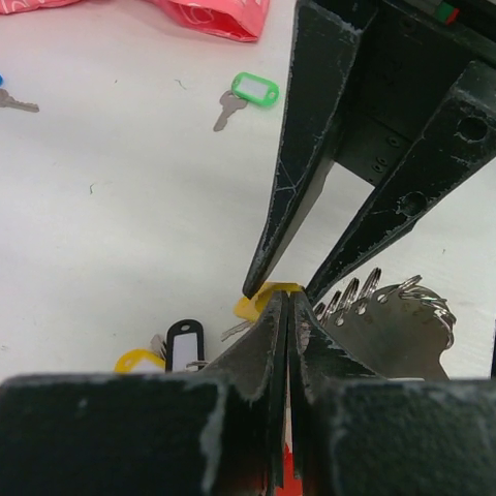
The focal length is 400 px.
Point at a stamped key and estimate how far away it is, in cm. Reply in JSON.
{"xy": [231, 103], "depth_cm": 36.0}
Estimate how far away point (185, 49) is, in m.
0.40
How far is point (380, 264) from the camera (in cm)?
28.6
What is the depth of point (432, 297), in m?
0.27
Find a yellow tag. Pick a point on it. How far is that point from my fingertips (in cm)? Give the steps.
Where the fingertips would meet: pixel (288, 299), depth ≈ 14.9 cm
Yellow tag: pixel (137, 361), depth ≈ 23.3 cm
Forward = object depth - fingertip depth = 23.3 - 14.9 = 8.4 cm
Right of the fingertips ≈ -8.8 cm
Down from the fingertips ≈ 4.7 cm
Straight-line distance = √(forward² + right² + down²) = √(8.4² + (-8.8)² + 4.7²) = 13.0 cm
